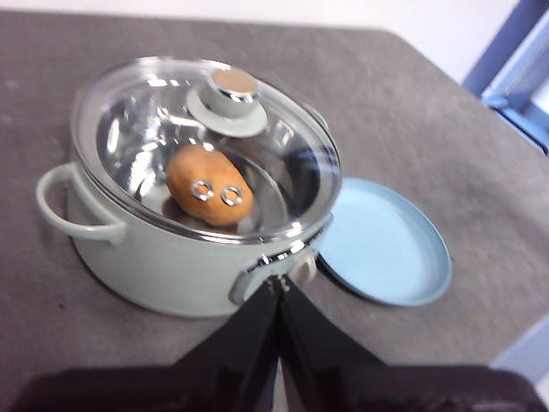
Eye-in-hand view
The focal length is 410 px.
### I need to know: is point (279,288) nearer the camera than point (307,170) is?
yes

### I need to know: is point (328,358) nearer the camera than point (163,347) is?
yes

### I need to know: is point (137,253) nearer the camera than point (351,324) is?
yes

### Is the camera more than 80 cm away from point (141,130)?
no

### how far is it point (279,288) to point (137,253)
about 22.1 cm

